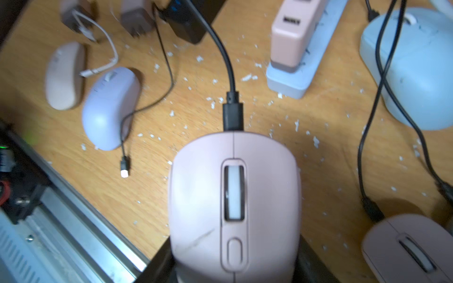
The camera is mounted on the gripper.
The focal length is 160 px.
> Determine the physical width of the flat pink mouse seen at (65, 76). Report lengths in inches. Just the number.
2.1
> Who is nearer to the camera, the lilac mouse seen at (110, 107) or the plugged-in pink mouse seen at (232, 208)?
plugged-in pink mouse
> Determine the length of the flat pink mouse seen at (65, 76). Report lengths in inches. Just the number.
4.1
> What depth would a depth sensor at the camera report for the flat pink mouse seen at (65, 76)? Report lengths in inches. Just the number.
9.5
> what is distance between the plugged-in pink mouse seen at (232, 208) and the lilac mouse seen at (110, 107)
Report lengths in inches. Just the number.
8.4
